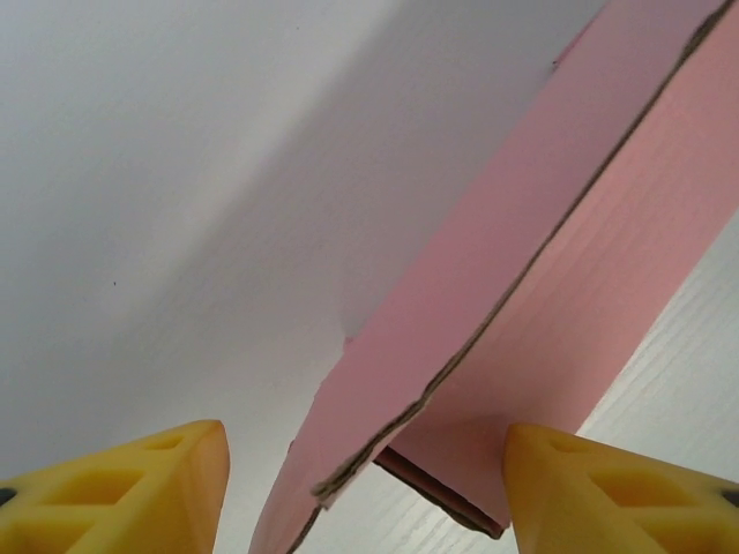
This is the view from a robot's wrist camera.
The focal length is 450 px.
Question: Need the camera-distance difference: the spot at pixel <237, 524> minus the box at <554, 290>. I need it in m.
Answer: 0.103 metres

Question: does the spot at pixel <595, 449> sit further than 0.05 metres away from the lens
Yes or no?
Answer: yes

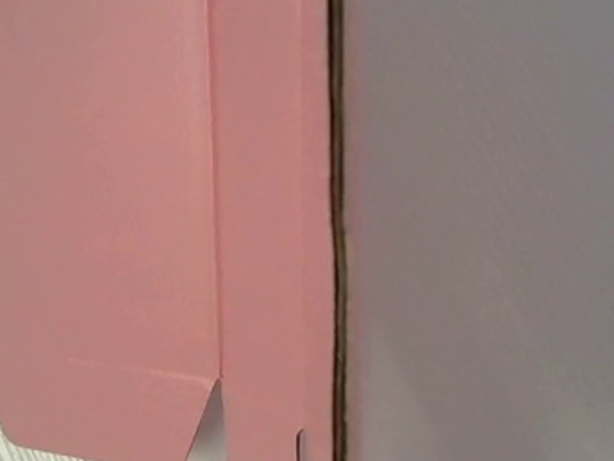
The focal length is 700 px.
Question: does the spot at pixel <523, 97> sit further than 0.2 metres away from the lens
Yes or no?
Answer: yes

